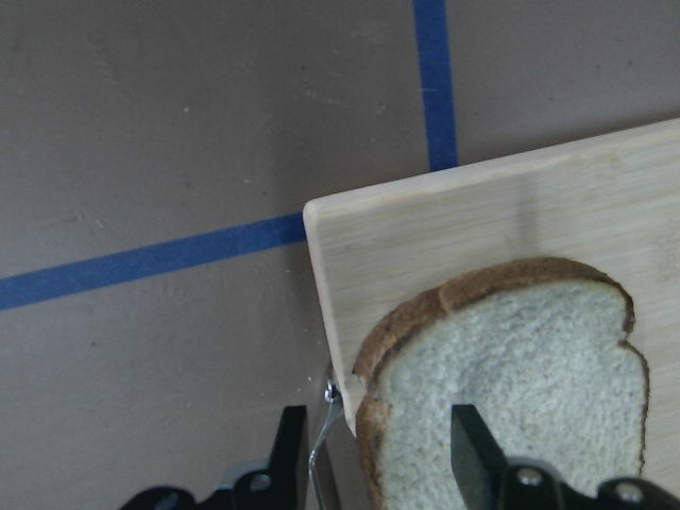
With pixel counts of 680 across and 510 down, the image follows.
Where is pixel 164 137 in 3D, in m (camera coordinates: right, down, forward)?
(-0.051, -0.034, 0.142)

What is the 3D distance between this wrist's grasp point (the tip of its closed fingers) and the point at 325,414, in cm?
3.1

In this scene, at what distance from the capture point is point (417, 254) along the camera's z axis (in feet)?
0.509

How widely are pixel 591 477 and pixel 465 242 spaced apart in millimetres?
109

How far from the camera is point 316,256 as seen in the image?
0.151 metres

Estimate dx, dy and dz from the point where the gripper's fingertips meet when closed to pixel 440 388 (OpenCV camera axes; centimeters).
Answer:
(2.0, -1.5, 0.0)

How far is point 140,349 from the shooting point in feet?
0.534

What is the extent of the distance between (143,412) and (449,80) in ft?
0.492

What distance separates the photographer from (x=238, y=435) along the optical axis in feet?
0.596

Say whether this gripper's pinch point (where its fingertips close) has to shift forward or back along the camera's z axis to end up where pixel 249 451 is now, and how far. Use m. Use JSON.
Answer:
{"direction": "forward", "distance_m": 0.025}

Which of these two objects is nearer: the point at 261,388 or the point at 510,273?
the point at 510,273

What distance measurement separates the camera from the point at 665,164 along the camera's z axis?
0.527 ft

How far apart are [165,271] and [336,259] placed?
2.14 inches

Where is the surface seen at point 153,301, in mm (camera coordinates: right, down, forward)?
(-60, 15, 158)

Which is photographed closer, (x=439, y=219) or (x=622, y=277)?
(x=439, y=219)

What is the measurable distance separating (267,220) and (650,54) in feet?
0.447

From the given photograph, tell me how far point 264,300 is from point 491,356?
0.076 m

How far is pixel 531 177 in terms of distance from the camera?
154 mm

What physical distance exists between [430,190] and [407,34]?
0.151ft

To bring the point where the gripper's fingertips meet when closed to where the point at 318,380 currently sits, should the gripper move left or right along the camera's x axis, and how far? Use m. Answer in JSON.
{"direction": "left", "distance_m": 0.020}

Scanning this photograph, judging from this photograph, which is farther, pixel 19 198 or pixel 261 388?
pixel 261 388

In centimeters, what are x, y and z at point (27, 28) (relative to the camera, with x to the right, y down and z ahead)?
(-8.2, -5.9, 12.7)

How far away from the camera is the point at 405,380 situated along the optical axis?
0.156 m

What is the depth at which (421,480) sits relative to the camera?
0.171 meters

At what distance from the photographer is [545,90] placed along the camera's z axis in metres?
0.158
